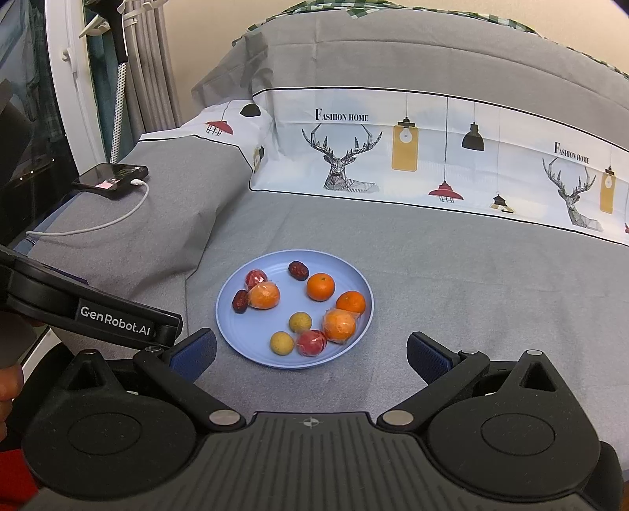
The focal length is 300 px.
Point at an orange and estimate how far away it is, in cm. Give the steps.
Pixel: (319, 288)
Edges: (306, 285), (334, 289)
Span in the image = √((334 − 306)² + (289 − 285)²) = 28 px
Actual span ≈ 3.6 cm
Distance from the camera = focal length × actual span / span in the image = 300 × 3.6 / 28 = 38.6 cm
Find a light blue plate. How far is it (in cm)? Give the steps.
Pixel: (247, 332)
Edges: (216, 309), (372, 309)
Span in the image = 372 − 216 = 156 px
Actual span ≈ 19.5 cm
Distance from the camera = focal length × actual span / span in the image = 300 × 19.5 / 156 = 37.5 cm
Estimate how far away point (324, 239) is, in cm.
49.8
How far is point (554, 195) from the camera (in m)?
0.535
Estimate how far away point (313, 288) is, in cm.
38.0
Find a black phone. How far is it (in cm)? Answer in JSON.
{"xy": [108, 180], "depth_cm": 35.3}
